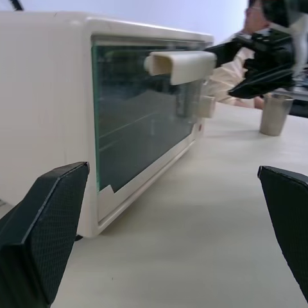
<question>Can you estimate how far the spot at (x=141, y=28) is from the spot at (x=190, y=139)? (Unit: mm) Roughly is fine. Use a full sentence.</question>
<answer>The spot at (x=141, y=28) lies at a distance from the spot at (x=190, y=139) of about 243 mm.</answer>
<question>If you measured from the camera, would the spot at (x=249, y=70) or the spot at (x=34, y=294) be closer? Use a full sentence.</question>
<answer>In the comparison between the spot at (x=249, y=70) and the spot at (x=34, y=294), the closer to the camera is the spot at (x=34, y=294).</answer>
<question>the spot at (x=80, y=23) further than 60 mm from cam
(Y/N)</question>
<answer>Y.</answer>
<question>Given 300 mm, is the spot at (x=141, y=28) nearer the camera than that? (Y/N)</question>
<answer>Y.</answer>
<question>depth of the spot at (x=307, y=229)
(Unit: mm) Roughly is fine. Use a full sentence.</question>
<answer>In camera coordinates, the spot at (x=307, y=229) has a depth of 71 mm.</answer>
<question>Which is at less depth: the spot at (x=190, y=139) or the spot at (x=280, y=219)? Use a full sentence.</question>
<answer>Comparing the spot at (x=190, y=139) and the spot at (x=280, y=219), the smaller distance from the camera belongs to the spot at (x=280, y=219).</answer>
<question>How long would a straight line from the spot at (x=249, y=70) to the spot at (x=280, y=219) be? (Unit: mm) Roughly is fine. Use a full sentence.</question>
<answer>A straight line from the spot at (x=249, y=70) to the spot at (x=280, y=219) would be 280 mm long.</answer>
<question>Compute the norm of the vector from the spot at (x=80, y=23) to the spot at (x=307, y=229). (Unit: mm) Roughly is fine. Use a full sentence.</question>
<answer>The real-world distance between the spot at (x=80, y=23) and the spot at (x=307, y=229) is approximately 156 mm.</answer>
